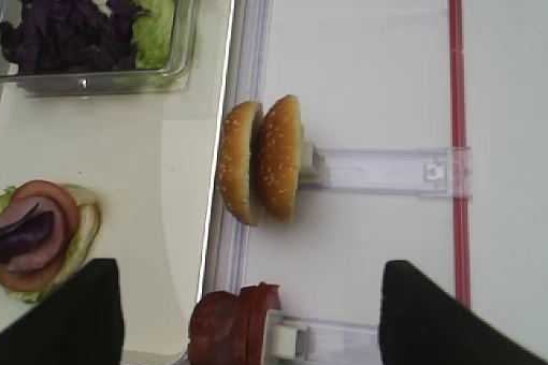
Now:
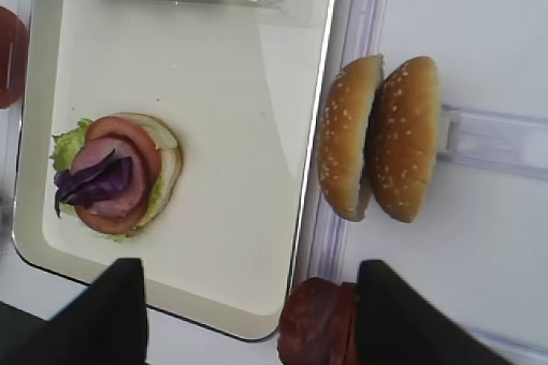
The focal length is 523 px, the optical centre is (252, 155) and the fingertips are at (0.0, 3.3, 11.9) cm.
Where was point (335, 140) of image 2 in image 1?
[229, 141]
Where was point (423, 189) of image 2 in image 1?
[295, 174]
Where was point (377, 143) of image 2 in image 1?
[261, 155]
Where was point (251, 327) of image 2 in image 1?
[161, 363]
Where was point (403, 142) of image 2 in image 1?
[278, 143]
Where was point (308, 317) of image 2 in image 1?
[215, 318]
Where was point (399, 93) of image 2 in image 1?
[273, 114]
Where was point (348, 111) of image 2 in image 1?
[237, 120]
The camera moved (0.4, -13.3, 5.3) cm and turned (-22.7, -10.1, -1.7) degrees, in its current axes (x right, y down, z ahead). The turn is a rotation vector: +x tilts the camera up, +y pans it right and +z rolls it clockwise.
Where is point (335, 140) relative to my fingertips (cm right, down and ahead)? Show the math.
In image 1: (229, 141)
Lens distortion: small
Without the rotation = (229, 141) rotated by (22.7, 10.1, 1.7) degrees = (329, -81)
Parallax in y = -81 - 140 = -221 px
Pixels from centre = -81 - 155 = -236 px
Depth = (focal length × move down - pixels from centre × move ahead) / parallax = (523 × (-13.3) - (-236) × 5.3) / (-221) = (-6955.9 - (-1250.8)) / (-221) = -5705.1 / (-221) = 25.8 cm
Right of the camera = (x - centre x) × depth / focal length = (335 - 252) × 25.8 / 523 = 4.1 cm
Down from the camera = (y - centre y) × depth / focal length = (140 - 155) × 25.8 / 523 = -0.7 cm
From the fingertips = (right, down, depth) - fingertips = (4.1, -0.7, 25.8) - (0.0, 3.3, 11.9) = (4.1, -4.0, 13.9) cm
Between the fingers? no
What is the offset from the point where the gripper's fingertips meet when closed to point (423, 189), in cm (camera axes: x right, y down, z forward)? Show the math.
In image 1: (295, 174)
Lens distortion: small
Without the rotation = (295, 174) rotated by (22.7, 10.1, 1.7) degrees = (400, -42)
Parallax in y = -42 - 189 = -231 px
Pixels from centre = -42 - 155 = -197 px
Depth = (focal length × move down - pixels from centre × move ahead) / parallax = (523 × (-13.3) - (-197) × 5.3) / (-231) = (-6955.9 - (-1044.1)) / (-231) = -5911.8 / (-231) = 25.6 cm
Right of the camera = (x - centre x) × depth / focal length = (423 - 252) × 25.6 / 523 = 8.4 cm
Down from the camera = (y - centre y) × depth / focal length = (189 - 155) × 25.6 / 523 = 1.7 cm
From the fingertips = (right, down, depth) - fingertips = (8.4, 1.7, 25.6) - (0.0, 3.3, 11.9) = (8.4, -1.6, 13.7) cm
Between the fingers? no
